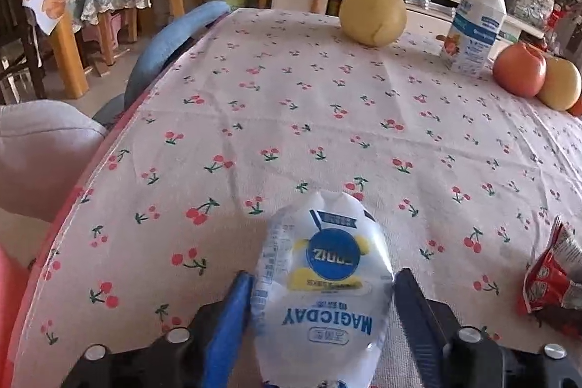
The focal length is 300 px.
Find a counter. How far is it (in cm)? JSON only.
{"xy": [428, 135], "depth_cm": 22.1}
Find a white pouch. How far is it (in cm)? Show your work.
Location: (324, 302)
Opposite edges: (252, 291), (391, 309)
Size in the image = sqrt((391 - 252)**2 + (309 - 291)**2) = 140 px
Actual size ~ 5.3 cm
Distance = focal length * actual size / size in the image = 300 * 5.3 / 140 = 11.4 cm
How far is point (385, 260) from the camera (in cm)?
12.0
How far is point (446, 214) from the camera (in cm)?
17.1
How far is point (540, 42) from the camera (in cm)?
116.0
